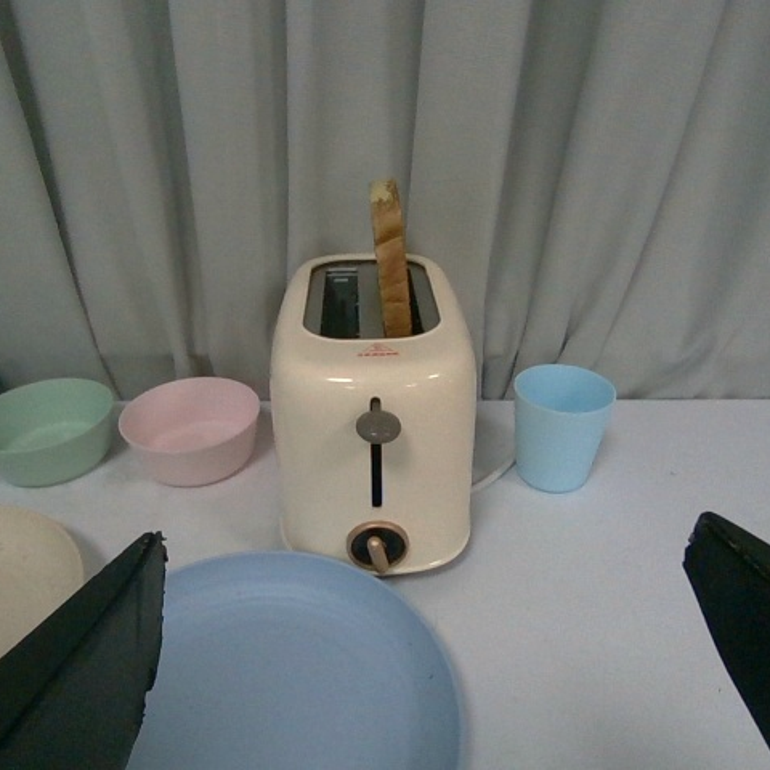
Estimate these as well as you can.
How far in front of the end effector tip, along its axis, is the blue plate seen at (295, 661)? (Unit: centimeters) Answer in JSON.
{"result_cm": 16.9}
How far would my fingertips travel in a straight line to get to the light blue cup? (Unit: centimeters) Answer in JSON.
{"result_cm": 40.8}
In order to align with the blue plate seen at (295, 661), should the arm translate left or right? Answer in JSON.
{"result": "left"}
